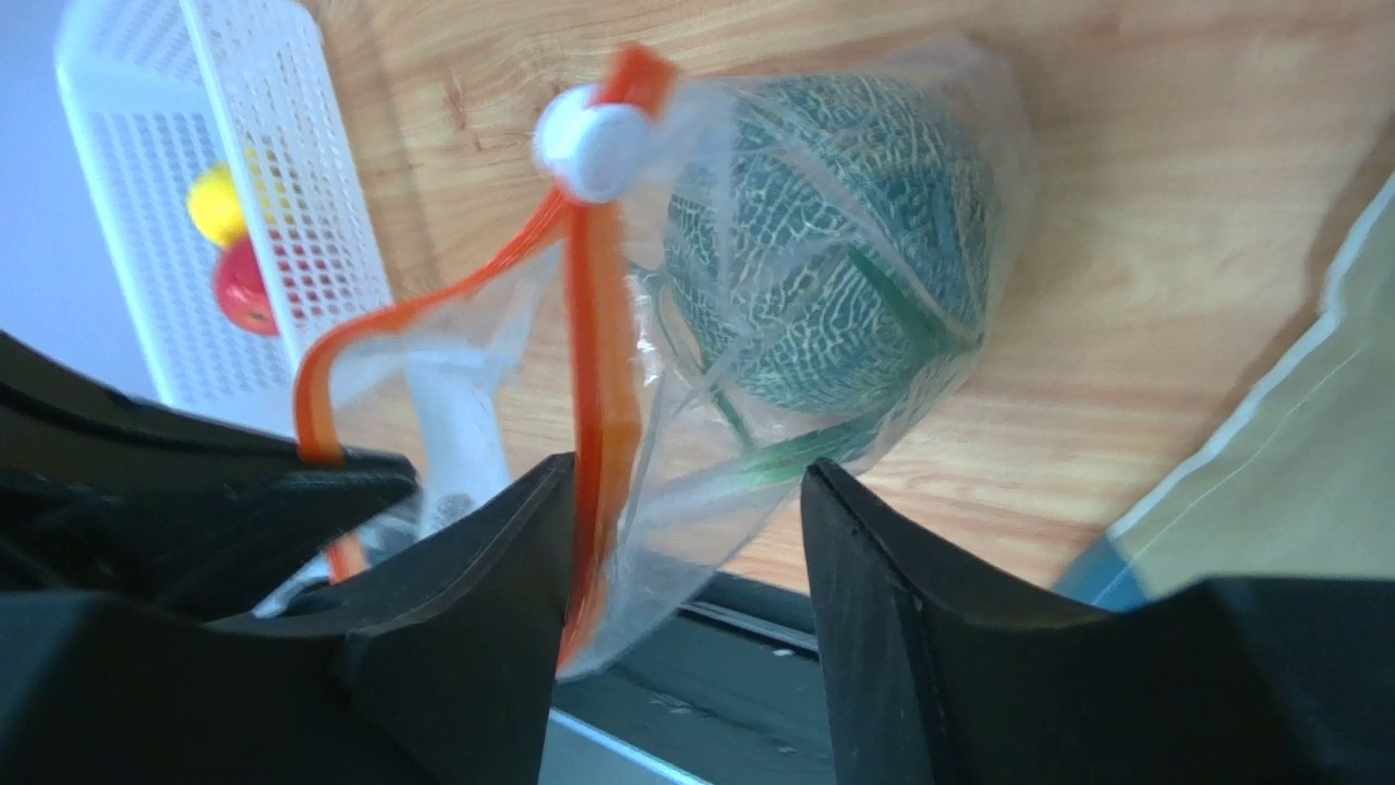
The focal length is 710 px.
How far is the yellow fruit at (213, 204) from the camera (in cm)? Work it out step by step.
True size ≈ 5.9 cm
Endpoints: (204, 174), (226, 248)
Size in the image = √((226 - 204)² + (248 - 174)²) = 77 px
Depth = focal length · true size / size in the image = 710 · 5.9 / 77 = 54.4 cm
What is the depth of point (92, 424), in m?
0.169
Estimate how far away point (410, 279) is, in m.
0.531
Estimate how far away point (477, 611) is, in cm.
8.6
